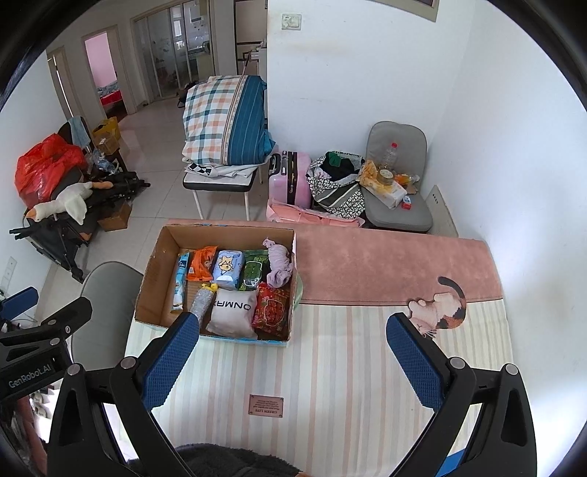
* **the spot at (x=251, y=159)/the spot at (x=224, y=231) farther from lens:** The spot at (x=251, y=159)
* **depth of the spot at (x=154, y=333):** 18.4 in
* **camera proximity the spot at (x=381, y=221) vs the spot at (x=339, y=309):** The spot at (x=339, y=309)
